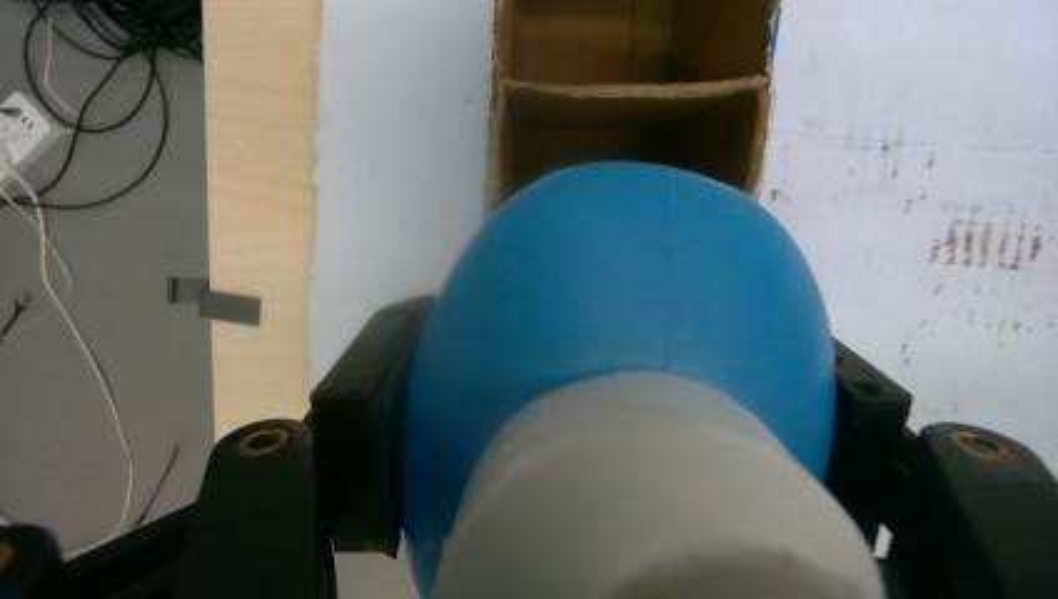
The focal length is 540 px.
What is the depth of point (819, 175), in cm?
35.6
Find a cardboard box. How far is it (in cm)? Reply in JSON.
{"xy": [605, 68], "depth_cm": 33.6}
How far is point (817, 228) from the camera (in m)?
0.362
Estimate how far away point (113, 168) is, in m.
1.032
